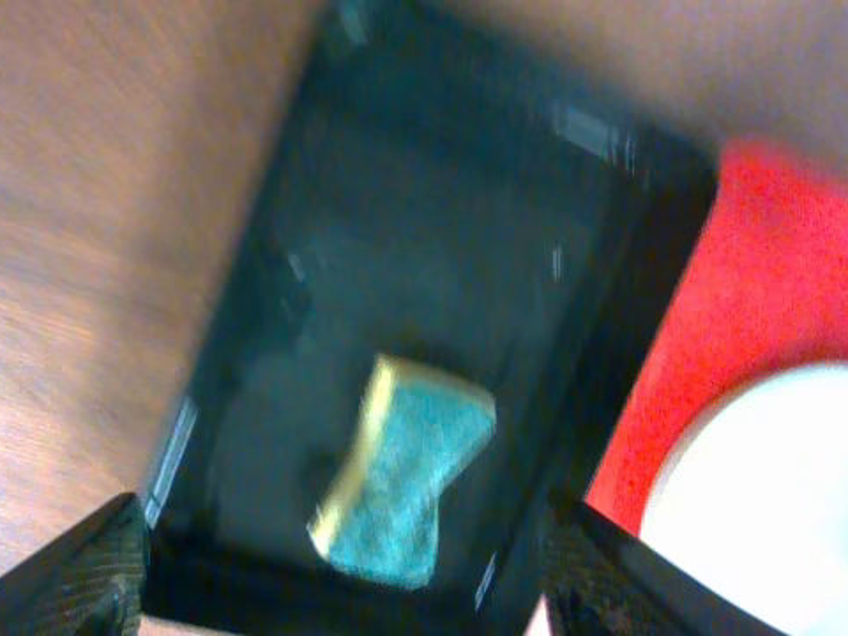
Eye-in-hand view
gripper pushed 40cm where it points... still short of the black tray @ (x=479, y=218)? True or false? False
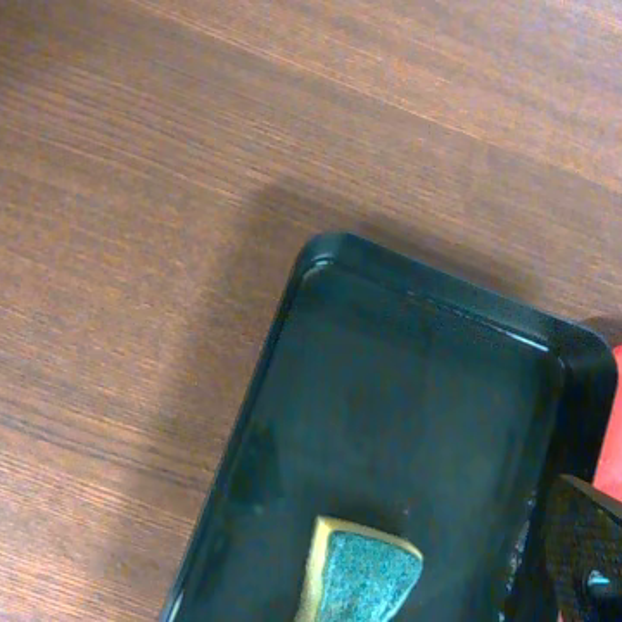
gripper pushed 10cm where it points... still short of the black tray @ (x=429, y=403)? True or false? True
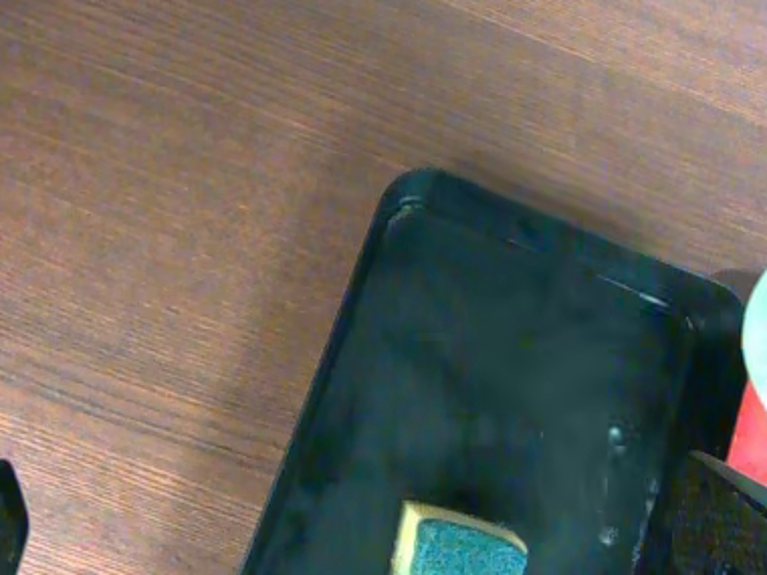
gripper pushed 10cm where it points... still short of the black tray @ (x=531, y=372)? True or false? True
